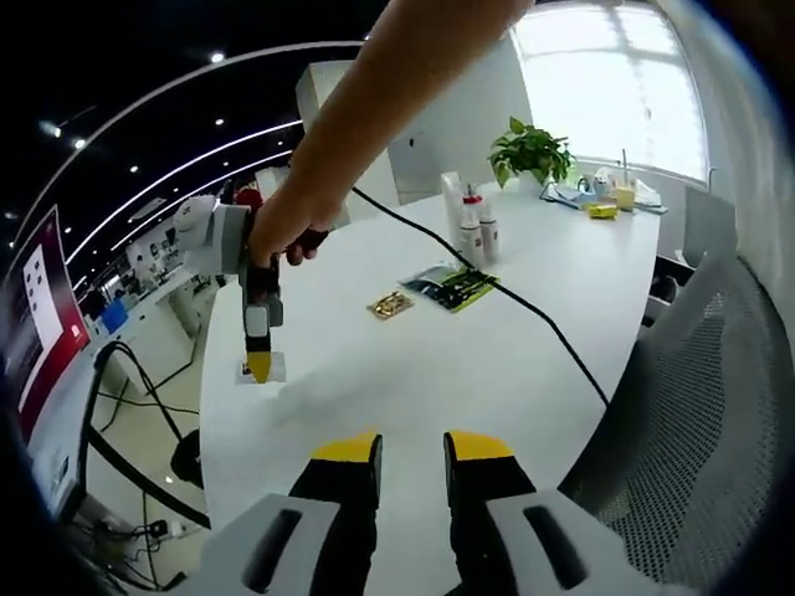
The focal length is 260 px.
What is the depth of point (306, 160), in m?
0.165
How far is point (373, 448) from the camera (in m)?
0.093
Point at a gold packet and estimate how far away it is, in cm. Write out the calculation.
Location: (391, 306)
Endpoints: (373, 313), (407, 297)
Size in the image = sqrt((407 - 373)**2 + (313 - 297)**2) = 38 px
True size ~ 6.3 cm
Depth = focal length * true size / size in the image = 260 * 6.3 / 38 = 43.1 cm
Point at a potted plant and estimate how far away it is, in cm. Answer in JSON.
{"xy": [532, 152], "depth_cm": 83.0}
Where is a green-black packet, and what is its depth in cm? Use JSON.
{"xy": [450, 287], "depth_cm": 43.7}
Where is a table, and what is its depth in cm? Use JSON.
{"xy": [410, 371], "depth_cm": 29.6}
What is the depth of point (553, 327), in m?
0.300
